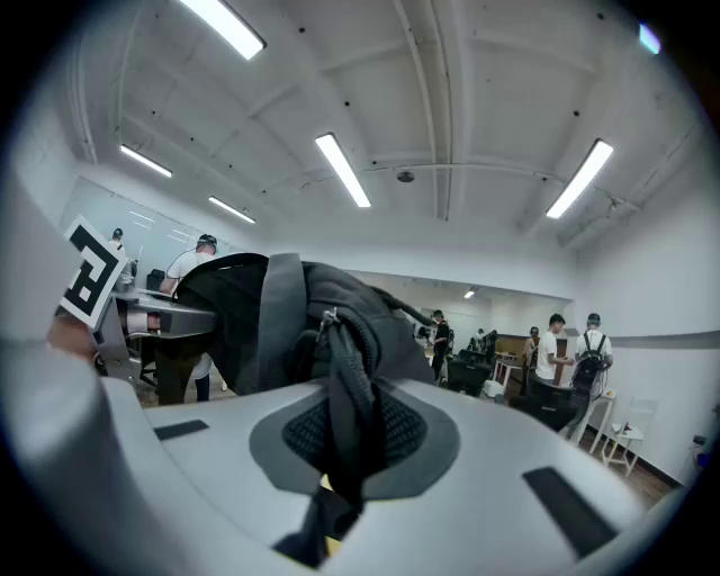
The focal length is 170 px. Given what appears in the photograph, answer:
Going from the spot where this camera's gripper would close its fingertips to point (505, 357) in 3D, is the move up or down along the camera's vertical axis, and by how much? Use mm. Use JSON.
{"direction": "down", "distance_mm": 2322}

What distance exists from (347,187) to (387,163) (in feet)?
3.323

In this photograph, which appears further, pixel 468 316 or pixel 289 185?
pixel 468 316

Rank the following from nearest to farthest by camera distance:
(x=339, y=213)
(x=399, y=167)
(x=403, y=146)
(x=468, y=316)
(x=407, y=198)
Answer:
(x=399, y=167), (x=403, y=146), (x=407, y=198), (x=339, y=213), (x=468, y=316)

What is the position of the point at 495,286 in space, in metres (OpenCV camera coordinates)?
(2.422, -0.043, 2.646)

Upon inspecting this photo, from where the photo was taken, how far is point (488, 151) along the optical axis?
1.585 m

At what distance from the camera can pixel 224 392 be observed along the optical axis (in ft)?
5.034

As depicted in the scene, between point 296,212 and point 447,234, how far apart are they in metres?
4.203

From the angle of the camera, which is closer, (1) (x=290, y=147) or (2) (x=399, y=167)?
(2) (x=399, y=167)

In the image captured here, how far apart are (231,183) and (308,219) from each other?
2275mm

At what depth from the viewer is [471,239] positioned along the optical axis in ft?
9.738

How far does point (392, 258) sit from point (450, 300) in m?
3.910

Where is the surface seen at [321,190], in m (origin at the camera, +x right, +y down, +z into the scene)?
(-0.961, -2.240, 3.499)

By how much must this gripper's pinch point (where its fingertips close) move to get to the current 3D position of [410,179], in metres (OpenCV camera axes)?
(0.546, -1.314, 1.615)

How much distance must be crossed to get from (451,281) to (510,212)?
1.843m

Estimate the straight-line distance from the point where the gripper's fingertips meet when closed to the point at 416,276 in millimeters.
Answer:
3304

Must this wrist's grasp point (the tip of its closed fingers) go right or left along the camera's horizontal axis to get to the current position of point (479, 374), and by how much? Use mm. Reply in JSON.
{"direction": "right", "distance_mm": 1379}

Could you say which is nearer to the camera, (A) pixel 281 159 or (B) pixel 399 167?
(B) pixel 399 167

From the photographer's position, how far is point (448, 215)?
3.085 meters

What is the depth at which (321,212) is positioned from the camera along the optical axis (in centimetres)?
440.8

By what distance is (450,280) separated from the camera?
2.978 metres

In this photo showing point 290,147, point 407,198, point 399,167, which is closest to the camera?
point 399,167

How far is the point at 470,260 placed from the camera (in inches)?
114.58

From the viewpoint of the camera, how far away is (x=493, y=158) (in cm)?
164.8

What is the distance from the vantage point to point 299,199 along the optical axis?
3.980 metres

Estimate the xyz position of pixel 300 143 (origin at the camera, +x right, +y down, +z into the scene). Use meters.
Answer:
(-1.045, -2.437, 2.233)

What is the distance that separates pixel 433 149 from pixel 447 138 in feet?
0.753
